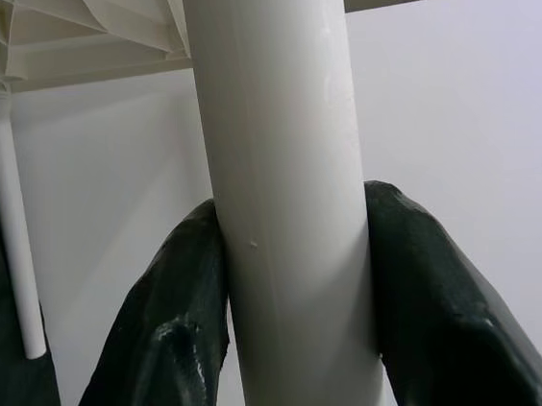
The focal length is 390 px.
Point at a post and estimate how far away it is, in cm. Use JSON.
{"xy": [265, 19], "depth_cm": 6.9}
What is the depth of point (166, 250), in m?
0.073
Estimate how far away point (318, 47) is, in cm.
7.2
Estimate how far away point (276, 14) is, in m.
0.069
